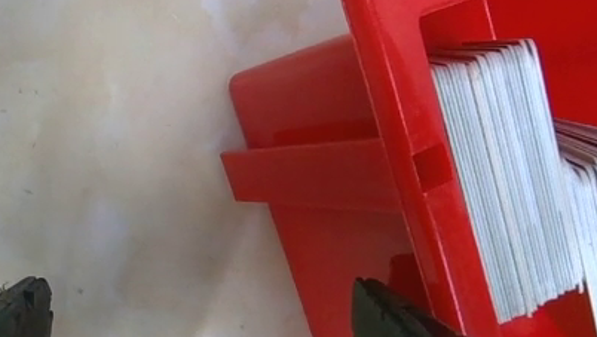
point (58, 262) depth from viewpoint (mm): 156
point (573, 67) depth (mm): 204
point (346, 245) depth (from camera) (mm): 156
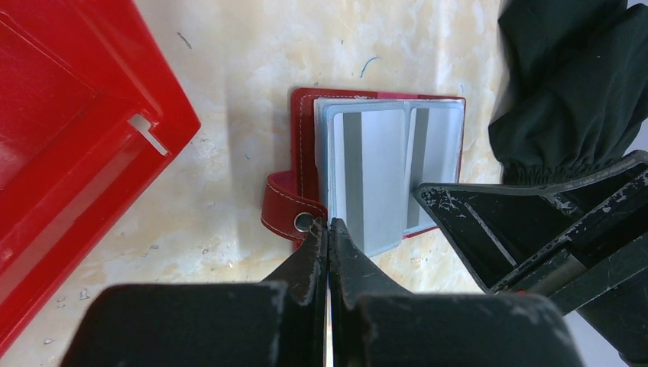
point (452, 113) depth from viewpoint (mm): 242
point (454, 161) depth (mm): 255
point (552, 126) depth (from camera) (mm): 294
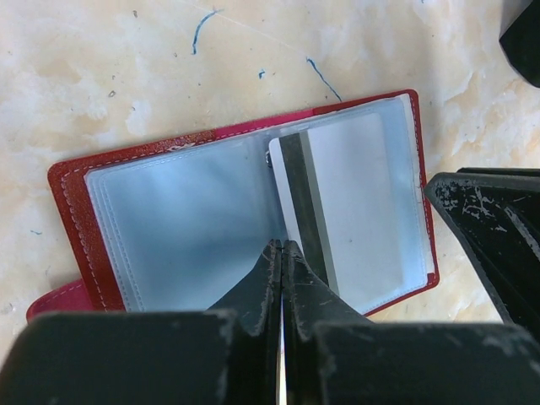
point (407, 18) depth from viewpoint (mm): 170
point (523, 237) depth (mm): 128
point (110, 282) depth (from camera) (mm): 137
